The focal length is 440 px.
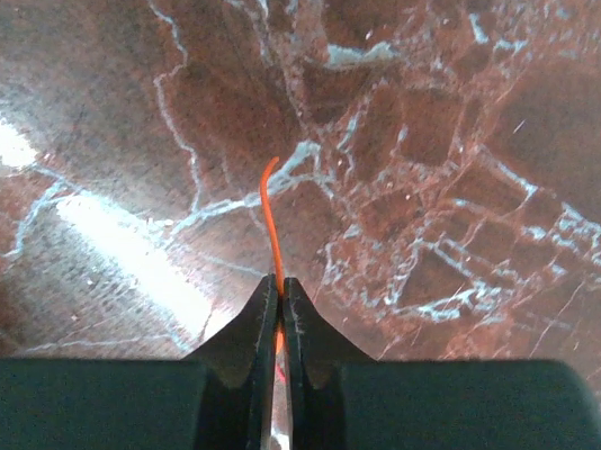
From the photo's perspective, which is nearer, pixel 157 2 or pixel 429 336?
pixel 157 2

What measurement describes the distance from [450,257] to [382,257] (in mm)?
41

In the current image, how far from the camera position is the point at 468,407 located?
3.2 centimetres

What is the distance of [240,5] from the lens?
0.541 ft

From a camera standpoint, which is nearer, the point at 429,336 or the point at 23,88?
the point at 23,88

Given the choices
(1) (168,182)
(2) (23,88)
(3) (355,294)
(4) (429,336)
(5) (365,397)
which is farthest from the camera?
(4) (429,336)

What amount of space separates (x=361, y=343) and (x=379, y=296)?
0.103ft

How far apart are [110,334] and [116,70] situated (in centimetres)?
12.1

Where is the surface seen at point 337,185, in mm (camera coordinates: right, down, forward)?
(17, -18, 206)

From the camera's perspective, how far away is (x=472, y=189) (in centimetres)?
22.7

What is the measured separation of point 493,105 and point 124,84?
165mm

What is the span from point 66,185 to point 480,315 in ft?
0.77

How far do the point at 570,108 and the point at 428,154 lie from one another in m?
0.08

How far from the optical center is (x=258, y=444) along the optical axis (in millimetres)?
57

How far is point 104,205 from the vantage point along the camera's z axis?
0.593 feet

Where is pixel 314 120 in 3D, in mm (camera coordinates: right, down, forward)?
(6, -45, 191)

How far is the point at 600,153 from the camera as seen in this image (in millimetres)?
240

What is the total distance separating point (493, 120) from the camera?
0.704ft

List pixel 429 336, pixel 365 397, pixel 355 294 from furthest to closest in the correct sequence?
pixel 429 336, pixel 355 294, pixel 365 397

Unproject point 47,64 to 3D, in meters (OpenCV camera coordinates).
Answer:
(-0.092, -0.058, 0.155)

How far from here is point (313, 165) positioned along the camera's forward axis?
19.9 cm

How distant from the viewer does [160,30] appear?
0.528ft

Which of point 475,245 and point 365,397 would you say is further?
point 475,245
